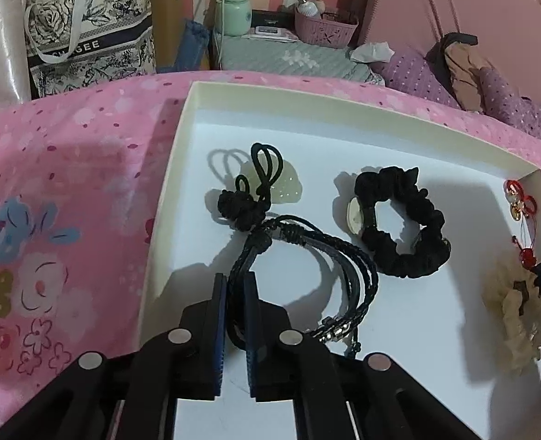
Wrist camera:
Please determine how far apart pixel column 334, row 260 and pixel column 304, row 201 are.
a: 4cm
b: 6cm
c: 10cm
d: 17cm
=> a: 4cm
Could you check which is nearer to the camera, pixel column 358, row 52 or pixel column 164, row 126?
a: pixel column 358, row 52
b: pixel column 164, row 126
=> b: pixel column 164, row 126
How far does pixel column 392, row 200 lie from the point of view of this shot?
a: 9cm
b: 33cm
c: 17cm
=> c: 17cm
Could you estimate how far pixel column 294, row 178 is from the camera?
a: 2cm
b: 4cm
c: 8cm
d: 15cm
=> d: 15cm
